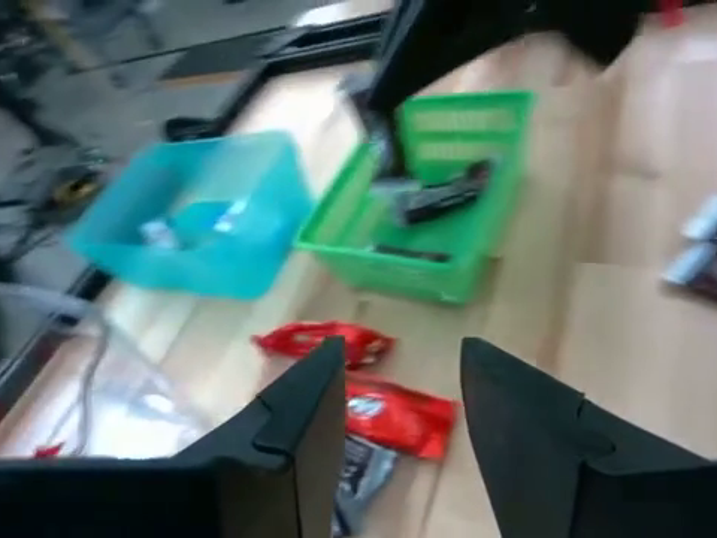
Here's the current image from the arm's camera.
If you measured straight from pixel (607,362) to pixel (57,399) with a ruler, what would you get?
15.4 inches.
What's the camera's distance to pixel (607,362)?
9.5 inches.
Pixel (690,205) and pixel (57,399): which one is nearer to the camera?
Pixel (690,205).
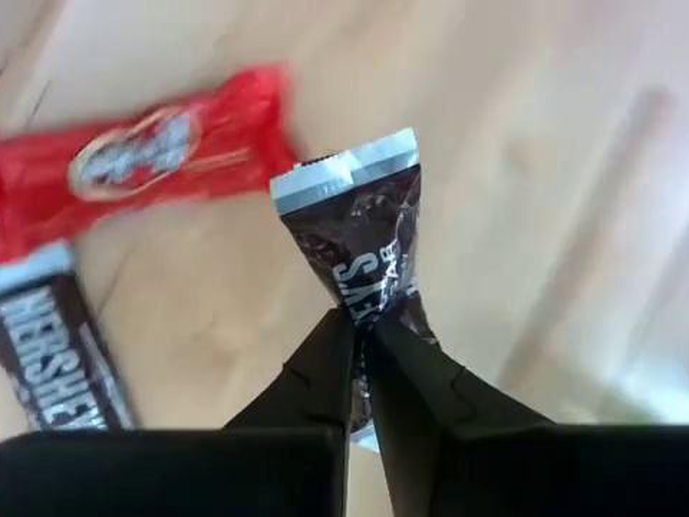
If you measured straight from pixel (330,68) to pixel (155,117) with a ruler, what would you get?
2.2 inches.
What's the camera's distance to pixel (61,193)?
4.8 inches.
